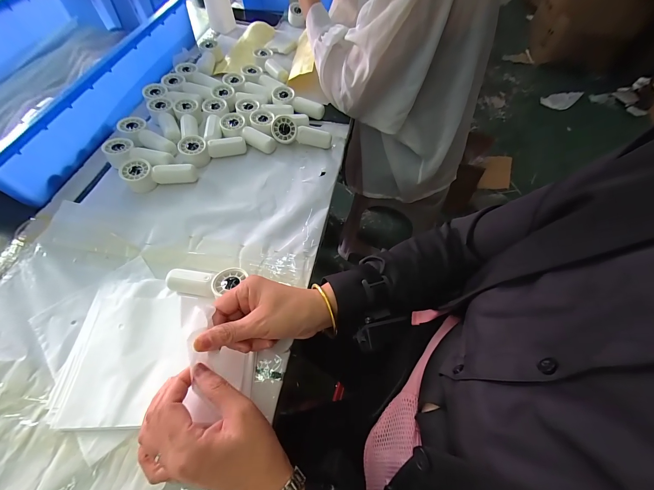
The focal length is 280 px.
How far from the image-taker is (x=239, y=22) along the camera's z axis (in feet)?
2.67

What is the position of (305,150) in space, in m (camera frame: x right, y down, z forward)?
(-0.040, -0.181, 0.534)

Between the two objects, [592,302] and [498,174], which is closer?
[592,302]

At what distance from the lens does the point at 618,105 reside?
178.9 cm

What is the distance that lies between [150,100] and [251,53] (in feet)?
0.89

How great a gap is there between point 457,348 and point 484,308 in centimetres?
5.0

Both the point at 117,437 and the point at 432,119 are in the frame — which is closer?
the point at 117,437

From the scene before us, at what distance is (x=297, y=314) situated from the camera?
29.5 cm

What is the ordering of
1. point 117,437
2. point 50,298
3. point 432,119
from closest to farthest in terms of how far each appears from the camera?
point 117,437 → point 50,298 → point 432,119

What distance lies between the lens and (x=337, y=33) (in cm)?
50.6

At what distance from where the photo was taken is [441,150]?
2.144 ft

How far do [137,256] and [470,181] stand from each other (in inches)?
45.95

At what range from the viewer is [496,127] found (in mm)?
1708

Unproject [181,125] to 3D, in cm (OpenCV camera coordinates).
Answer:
(-27.7, -22.9, 53.4)

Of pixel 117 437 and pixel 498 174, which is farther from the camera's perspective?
pixel 498 174

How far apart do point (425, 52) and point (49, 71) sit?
0.86 metres

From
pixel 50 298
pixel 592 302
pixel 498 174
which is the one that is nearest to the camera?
pixel 592 302

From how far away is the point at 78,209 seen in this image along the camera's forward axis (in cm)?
43.9

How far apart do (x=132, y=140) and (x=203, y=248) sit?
0.26m

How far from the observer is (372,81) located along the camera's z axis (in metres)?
0.51

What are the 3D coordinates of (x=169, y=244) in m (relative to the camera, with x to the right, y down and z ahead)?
(-0.234, 0.000, 0.415)

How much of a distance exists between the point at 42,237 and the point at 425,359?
0.56m

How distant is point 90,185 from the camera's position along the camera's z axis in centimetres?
47.0
